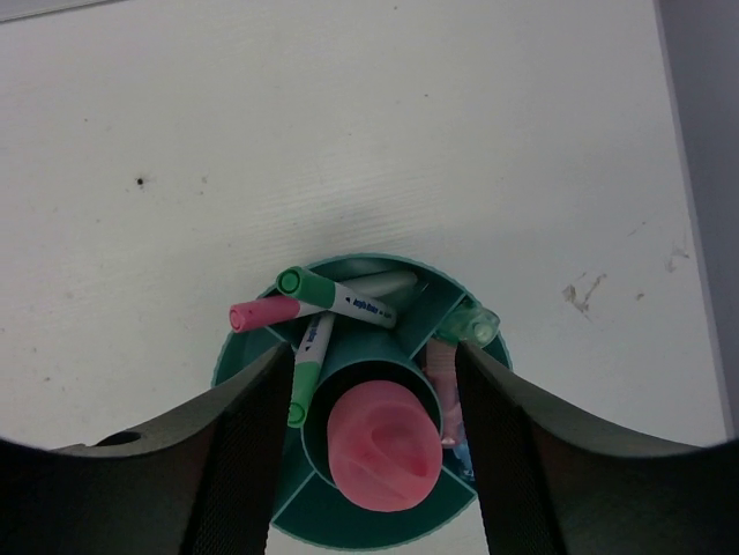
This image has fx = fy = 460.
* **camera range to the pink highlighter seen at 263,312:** 199 millimeters
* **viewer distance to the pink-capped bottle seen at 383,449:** 155 millimeters
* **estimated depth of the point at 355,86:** 297 millimeters
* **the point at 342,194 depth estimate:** 302 millimeters
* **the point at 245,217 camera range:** 296 millimeters
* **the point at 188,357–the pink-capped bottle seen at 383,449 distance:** 193 millimeters
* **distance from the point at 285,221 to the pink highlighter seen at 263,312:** 114 millimeters
